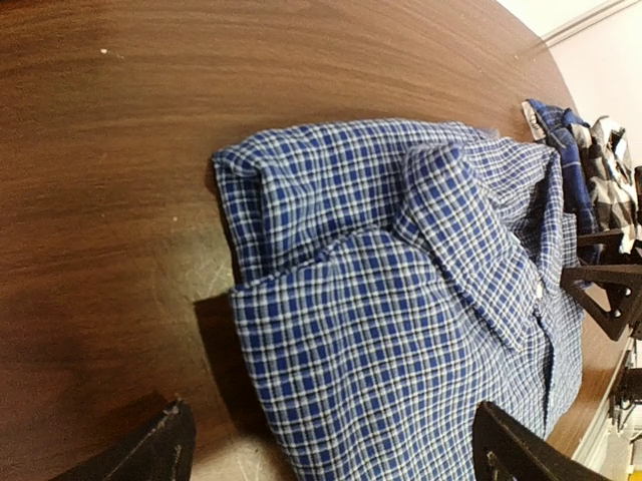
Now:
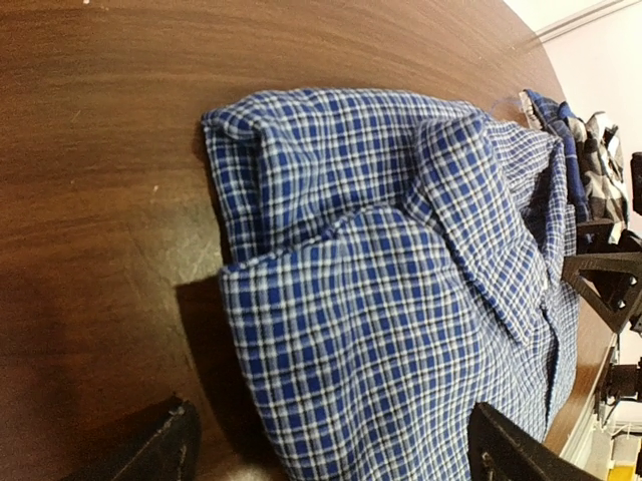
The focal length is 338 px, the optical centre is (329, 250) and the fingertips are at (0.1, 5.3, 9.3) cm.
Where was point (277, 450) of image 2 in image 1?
[278, 439]
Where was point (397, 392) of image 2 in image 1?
[387, 393]
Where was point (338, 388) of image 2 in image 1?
[330, 387]
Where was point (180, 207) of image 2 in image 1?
[196, 235]
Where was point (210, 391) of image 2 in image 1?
[224, 390]
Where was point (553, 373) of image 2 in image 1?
[549, 377]
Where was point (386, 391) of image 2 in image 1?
[376, 392]
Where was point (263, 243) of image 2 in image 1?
[267, 265]
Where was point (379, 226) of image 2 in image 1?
[368, 248]
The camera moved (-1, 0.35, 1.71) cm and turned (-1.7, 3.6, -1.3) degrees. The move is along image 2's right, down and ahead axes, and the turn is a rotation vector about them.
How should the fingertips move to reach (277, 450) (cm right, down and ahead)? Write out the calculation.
In image 1: (278, 439)
Lens distortion: noticeable, but triangulation still works here
Corrected for the turn = (278, 439) rotated by (1.7, -3.6, 1.3) degrees = (253, 427)
Shift in x = 253 - 277 = -24 px
Pixels from centre = 253 - 329 = -76 px
Depth = (focal length * move right - pixels from centre * move ahead) / shift = (338 * (-1) - (-76) * 1.71) / (-24) = (-338 - (-129.96)) / (-24) = -208.04 / (-24) = 8.7 cm
Right of the camera ~ -1.5 cm
Down from the camera ~ 5.9 cm
From the fingertips = (right, down, depth) - fingertips = (-1.5, 5.9, 8.7) - (0.1, 5.3, 9.3) = (-1.6, 0.6, -0.6) cm
If I closed now, would that point be between the fingertips? yes
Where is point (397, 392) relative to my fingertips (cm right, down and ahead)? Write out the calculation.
In image 1: (387, 393)
Lens distortion: small
Corrected for the turn = (387, 393) rotated by (1.7, -3.6, 1.3) degrees = (362, 381)
Shift in x = 362 - 397 = -35 px
Pixels from centre = 362 - 329 = 33 px
Depth = (focal length * move right - pixels from centre * move ahead) / shift = (338 * (-1) - 33 * 1.71) / (-35) = (-338 - 56.43) / (-35) = -394.43 / (-35) = 11.3 cm
Right of the camera ~ 2.5 cm
Down from the camera ~ 5.1 cm
From the fingertips = (right, down, depth) - fingertips = (2.5, 5.1, 11.3) - (0.1, 5.3, 9.3) = (2.4, -0.2, 2.0) cm
If I closed now, would that point be between the fingertips? no
